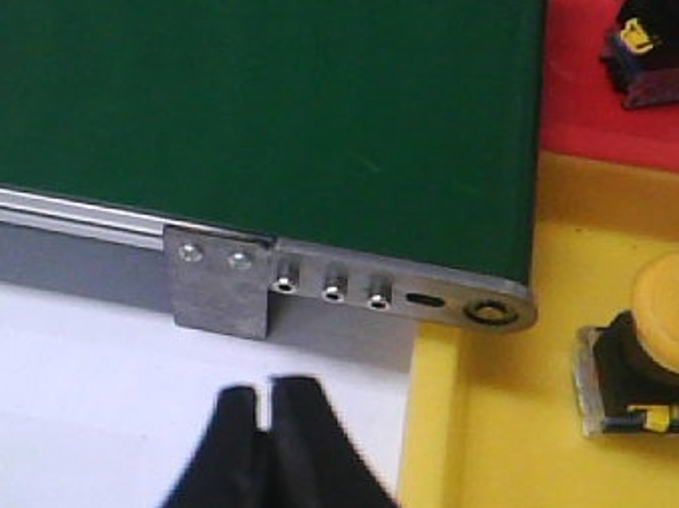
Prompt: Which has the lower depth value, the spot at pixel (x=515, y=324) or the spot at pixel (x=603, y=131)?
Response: The spot at pixel (x=515, y=324)

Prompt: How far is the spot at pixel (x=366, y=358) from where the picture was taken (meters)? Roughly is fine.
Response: 0.36m

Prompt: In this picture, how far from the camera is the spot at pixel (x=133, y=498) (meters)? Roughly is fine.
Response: 0.33m

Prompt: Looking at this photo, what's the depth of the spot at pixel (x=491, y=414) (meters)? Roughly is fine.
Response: 0.35m

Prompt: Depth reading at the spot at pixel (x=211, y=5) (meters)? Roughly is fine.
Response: 0.34m

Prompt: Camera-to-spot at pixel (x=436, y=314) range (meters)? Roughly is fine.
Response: 0.31m

